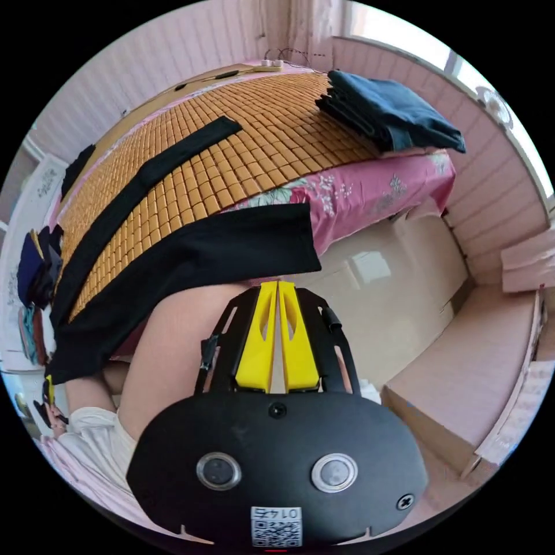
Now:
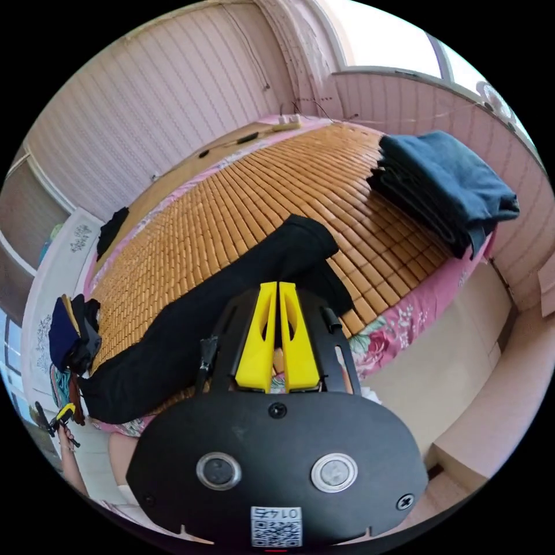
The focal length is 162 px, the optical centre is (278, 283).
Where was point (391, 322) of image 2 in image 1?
[313, 183]
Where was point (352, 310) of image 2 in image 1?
[278, 171]
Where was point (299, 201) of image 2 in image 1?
[255, 113]
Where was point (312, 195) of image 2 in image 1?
[267, 110]
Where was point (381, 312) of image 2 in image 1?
[304, 174]
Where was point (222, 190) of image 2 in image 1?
[192, 110]
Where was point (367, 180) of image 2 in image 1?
[316, 102]
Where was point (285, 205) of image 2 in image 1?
[242, 115]
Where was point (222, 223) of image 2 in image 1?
[186, 130]
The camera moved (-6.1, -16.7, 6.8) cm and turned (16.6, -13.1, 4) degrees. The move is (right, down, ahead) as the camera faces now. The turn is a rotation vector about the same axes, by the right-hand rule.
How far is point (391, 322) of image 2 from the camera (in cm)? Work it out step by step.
In image 1: (313, 183)
Lens distortion: too large to triangulate
Depth: about 21.0 cm
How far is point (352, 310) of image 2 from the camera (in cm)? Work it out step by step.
In image 1: (278, 171)
Lens distortion: too large to triangulate
Depth: about 23.3 cm
